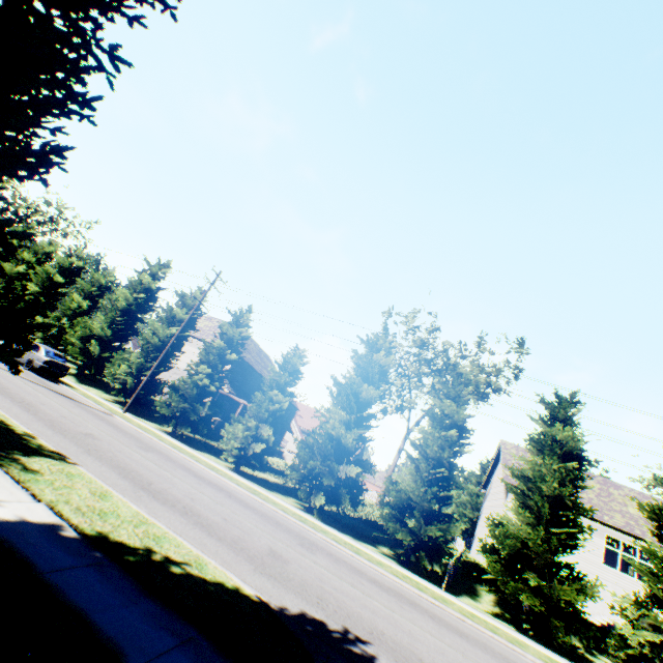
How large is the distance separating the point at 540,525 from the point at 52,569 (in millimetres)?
17864

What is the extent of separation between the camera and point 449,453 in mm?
17562

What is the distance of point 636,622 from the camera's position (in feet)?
45.0

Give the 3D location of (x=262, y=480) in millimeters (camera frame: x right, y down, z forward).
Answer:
(-4689, 10118, 22562)

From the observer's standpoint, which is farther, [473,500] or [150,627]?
[473,500]

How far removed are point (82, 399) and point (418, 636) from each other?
20.6m

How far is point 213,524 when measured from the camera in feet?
28.9

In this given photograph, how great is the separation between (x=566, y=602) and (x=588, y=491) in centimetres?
1638

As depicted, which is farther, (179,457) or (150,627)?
(179,457)

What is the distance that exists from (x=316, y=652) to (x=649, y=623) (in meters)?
17.9

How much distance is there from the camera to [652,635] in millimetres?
13438

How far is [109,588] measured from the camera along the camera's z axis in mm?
4113

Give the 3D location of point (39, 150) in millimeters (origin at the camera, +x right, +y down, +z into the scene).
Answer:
(-3584, -2222, 4074)

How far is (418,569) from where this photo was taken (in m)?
17.7

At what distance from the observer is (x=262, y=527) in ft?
35.6

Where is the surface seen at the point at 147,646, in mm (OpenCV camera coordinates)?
(-1942, 3332, 3502)

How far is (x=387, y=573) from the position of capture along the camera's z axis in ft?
42.1

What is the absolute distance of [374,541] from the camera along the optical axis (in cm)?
1981

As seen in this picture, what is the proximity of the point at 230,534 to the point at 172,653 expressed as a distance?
553 centimetres

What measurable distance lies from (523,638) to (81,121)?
20.5 m

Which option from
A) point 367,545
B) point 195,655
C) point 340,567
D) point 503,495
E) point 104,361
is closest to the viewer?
point 195,655

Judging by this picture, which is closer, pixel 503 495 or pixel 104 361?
pixel 503 495

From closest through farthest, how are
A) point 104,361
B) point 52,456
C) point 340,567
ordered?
point 52,456 < point 340,567 < point 104,361
